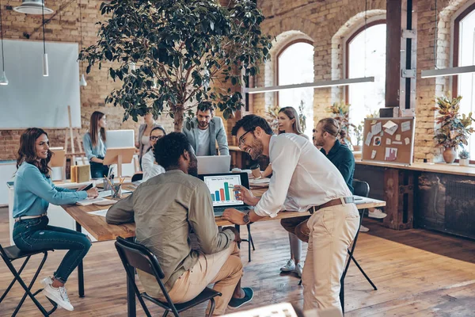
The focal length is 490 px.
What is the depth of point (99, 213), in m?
3.328
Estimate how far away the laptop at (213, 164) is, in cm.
397.5
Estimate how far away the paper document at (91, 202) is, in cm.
371.8
